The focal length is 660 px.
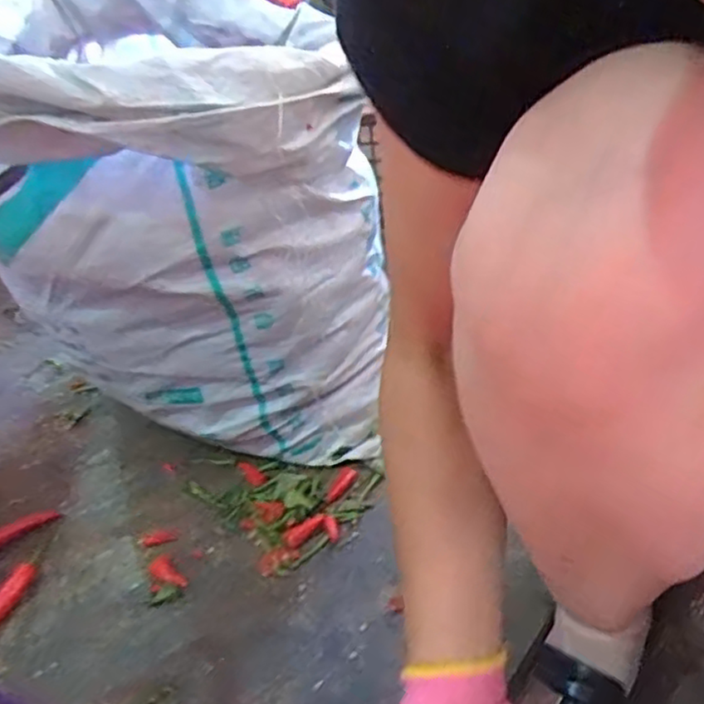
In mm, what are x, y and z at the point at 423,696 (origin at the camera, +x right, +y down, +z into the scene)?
(40, 188, 359)

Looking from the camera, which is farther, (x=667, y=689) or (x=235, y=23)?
(x=235, y=23)

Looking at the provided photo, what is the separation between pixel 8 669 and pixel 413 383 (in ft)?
1.505

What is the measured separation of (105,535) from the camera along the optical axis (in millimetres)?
717

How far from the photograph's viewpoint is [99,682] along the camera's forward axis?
1.881ft

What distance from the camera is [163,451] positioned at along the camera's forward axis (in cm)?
81.7

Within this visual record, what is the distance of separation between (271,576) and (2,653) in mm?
228

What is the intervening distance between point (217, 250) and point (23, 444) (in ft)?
1.298

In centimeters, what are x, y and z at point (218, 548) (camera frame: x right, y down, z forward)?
(-12.5, 19.0, 66.6)

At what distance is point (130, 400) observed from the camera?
74.4 cm

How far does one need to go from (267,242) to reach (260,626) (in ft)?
1.122

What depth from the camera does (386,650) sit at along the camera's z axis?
550 mm

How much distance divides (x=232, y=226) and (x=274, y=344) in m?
0.125

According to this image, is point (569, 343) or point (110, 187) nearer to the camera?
point (569, 343)

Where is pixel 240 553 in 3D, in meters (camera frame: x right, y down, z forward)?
(-0.104, 0.194, 0.657)

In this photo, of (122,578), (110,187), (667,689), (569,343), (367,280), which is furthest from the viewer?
(367,280)

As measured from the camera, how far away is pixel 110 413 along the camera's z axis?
883 millimetres

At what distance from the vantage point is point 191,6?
0.757 metres

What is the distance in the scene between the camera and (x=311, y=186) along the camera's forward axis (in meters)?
0.624

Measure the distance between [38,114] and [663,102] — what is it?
19.13 inches

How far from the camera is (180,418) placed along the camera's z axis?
74.0cm

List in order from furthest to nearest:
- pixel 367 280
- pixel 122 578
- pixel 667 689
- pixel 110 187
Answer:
pixel 367 280 → pixel 122 578 → pixel 110 187 → pixel 667 689

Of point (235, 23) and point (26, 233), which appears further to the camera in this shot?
point (235, 23)
